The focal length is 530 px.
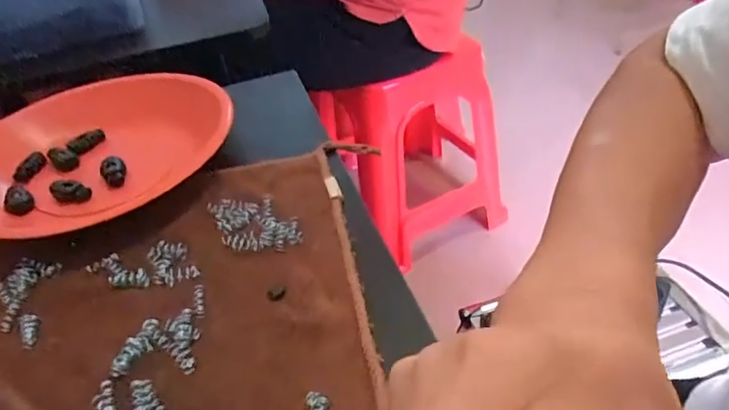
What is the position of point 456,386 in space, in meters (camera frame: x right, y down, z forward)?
(0.023, 0.045, 0.131)

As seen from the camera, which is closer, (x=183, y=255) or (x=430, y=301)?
(x=183, y=255)

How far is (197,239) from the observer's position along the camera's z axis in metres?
0.32

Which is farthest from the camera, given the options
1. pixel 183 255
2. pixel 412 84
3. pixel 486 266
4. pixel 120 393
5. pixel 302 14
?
pixel 486 266

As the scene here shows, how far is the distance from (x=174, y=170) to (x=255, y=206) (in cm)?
8.2

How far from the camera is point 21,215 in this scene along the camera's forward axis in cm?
35.5

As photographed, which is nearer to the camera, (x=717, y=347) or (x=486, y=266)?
(x=717, y=347)

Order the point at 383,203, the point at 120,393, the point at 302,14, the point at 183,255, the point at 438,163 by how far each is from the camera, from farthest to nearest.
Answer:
1. the point at 438,163
2. the point at 383,203
3. the point at 302,14
4. the point at 183,255
5. the point at 120,393

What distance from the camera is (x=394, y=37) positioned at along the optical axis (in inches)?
37.72

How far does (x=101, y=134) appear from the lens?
0.41m

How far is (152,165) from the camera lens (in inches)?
15.20

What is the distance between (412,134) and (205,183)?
119.9 cm

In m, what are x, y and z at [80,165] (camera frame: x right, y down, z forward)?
(-0.211, -0.030, 0.398)

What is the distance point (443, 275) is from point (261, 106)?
40.94 inches

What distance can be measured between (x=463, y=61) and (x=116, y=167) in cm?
85.4

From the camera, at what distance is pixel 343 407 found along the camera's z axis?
0.745 feet

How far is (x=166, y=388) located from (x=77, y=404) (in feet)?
0.13

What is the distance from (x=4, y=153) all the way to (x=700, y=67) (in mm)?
460

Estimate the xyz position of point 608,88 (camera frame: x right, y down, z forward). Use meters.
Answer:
(0.149, -0.071, 0.326)

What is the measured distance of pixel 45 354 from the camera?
0.872ft

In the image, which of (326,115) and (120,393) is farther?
(326,115)

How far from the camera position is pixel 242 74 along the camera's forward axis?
0.62 metres

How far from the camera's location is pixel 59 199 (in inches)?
14.12
